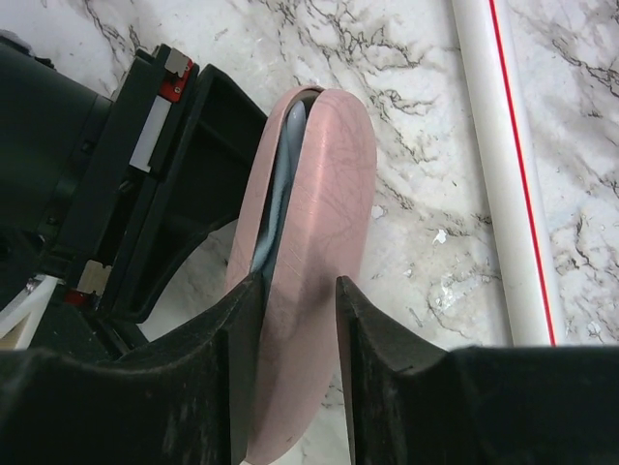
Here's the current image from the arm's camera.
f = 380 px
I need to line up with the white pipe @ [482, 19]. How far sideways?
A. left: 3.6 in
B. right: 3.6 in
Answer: B
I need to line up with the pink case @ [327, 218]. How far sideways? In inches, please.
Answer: Right: 0.5 in
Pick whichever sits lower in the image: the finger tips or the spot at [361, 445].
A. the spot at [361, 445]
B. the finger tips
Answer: A
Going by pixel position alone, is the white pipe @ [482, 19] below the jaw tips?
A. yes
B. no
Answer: B
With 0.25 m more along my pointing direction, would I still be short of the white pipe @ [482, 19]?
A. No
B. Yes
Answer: A
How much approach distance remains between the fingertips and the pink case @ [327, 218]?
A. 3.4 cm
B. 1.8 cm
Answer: B
